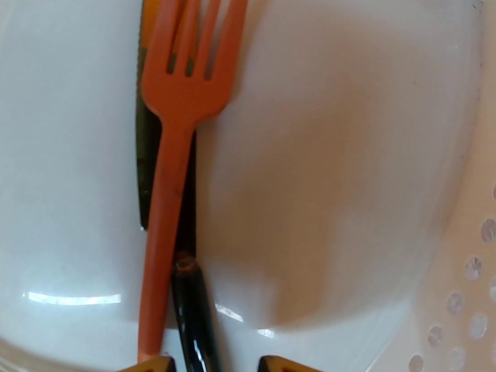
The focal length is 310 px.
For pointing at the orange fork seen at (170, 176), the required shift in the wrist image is up.
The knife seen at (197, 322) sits 15 mm from the gripper's fingertips.
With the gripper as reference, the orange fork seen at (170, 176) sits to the left.
